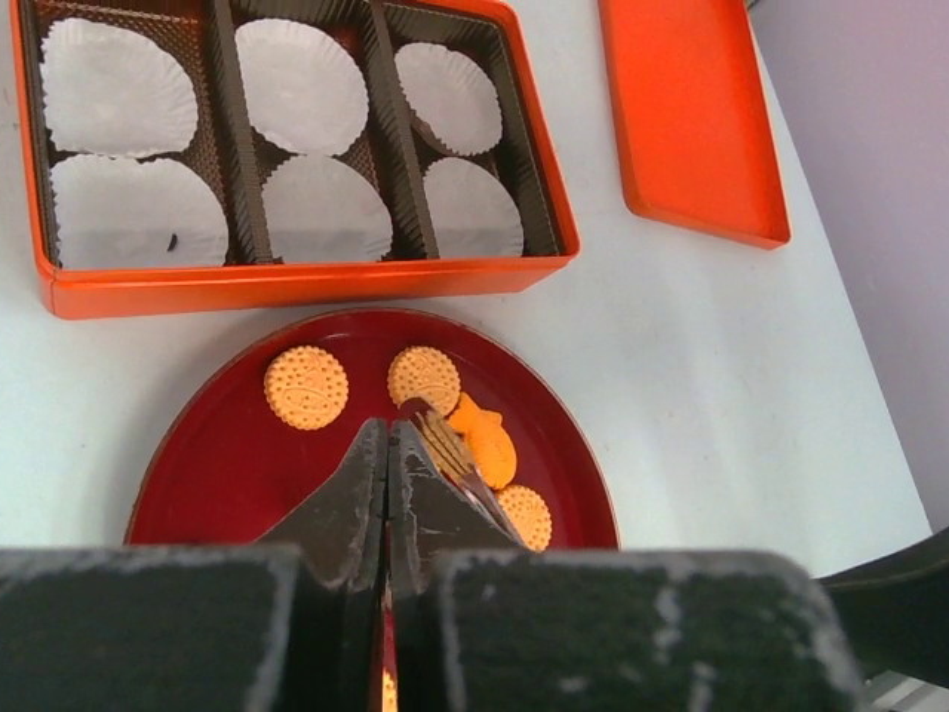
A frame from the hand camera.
Input: Once the photo is flipped top to bottom, which side of the frame holds the orange tray at [700, 178], left or right?
Output: right
Input: Suppose you trimmed away the right half of the picture. Would most of the round cookie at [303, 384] remain?
Output: yes
